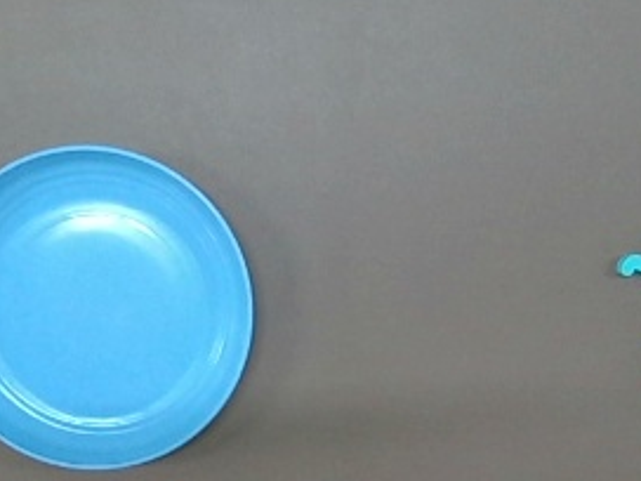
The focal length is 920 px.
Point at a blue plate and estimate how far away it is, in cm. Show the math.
Position in the image: (88, 277)
Edges: (90, 147), (90, 468)
Size in the image = 468 − 147 = 321 px
Physical size ≈ 19.7 cm
Distance from the camera = focal length × physical size / size in the image = 920 × 19.7 / 321 = 56.5 cm
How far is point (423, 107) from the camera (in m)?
0.557
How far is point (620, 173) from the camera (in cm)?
56.4
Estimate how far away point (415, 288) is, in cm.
57.7
